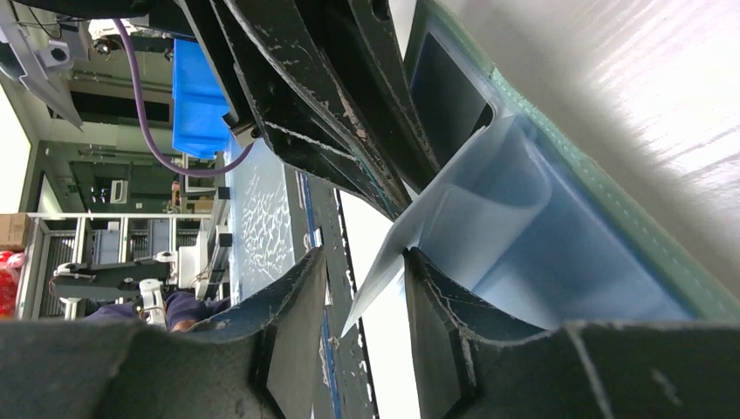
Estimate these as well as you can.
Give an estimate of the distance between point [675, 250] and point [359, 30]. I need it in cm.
12.0 cm.
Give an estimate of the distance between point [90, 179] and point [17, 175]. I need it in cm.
65.0 cm.
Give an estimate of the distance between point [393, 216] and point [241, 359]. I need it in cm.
10.6 cm.
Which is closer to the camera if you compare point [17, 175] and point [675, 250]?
Point [675, 250].
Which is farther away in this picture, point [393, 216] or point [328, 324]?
Point [328, 324].
